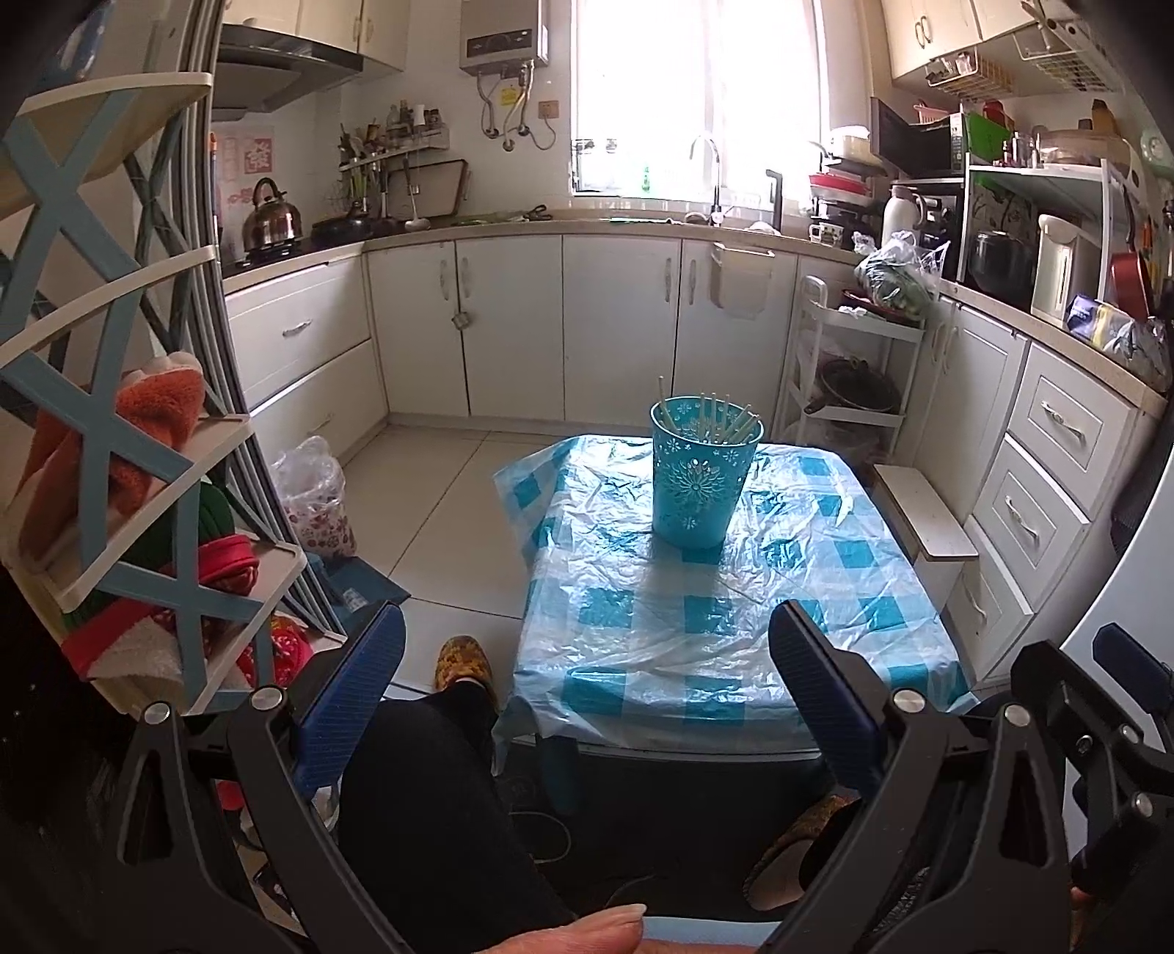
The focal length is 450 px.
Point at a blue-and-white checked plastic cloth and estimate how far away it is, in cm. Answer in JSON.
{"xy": [642, 647], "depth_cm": 44.9}
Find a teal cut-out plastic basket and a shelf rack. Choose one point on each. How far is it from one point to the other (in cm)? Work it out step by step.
Teal cut-out plastic basket: at (698, 478), depth ≈ 51.9 cm
Shelf rack: at (800, 372), depth ≈ 128.9 cm
Difference in the image plane ≈ 64.6 cm
Depth difference = 128.9 - 51.9 = 77.0 cm
Distance = √(difference in the image plane² + depth difference²) = √(64.6² + 77.0²) = 100.5 cm
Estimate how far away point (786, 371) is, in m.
1.388
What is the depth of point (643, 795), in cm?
60.5
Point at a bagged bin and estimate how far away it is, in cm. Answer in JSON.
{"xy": [307, 475], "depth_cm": 101.4}
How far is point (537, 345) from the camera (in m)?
1.522
